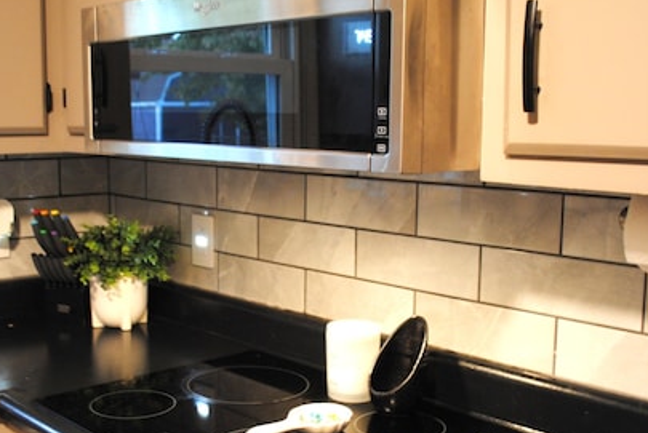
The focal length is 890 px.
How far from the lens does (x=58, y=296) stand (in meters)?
2.24

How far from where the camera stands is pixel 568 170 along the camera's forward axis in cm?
114

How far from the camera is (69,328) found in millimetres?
2172

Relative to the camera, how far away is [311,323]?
1898 mm

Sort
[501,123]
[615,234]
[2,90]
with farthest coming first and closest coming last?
1. [2,90]
2. [615,234]
3. [501,123]

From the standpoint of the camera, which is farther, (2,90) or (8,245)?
(8,245)

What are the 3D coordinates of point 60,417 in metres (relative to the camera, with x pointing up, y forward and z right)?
(-0.36, 1.54, -0.47)

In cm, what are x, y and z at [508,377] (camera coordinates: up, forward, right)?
(-28, 156, 32)

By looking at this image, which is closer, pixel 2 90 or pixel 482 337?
pixel 482 337

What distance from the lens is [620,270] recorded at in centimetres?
142

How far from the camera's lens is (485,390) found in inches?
62.6

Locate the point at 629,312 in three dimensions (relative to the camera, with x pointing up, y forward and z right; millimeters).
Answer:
(-151, 1417, 480)

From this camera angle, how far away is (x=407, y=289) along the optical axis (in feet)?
5.70

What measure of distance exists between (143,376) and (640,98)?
115 centimetres

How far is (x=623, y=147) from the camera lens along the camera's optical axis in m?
1.08

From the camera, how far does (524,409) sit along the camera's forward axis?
60.5 inches

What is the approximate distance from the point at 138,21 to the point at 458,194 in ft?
2.20

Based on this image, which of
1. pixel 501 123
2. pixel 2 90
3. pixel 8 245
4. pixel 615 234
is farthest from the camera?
pixel 8 245

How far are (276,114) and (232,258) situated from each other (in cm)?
78

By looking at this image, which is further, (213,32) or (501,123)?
(213,32)

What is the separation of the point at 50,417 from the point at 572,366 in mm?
902

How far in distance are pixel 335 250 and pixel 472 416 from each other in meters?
0.46

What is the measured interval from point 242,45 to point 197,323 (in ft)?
3.07
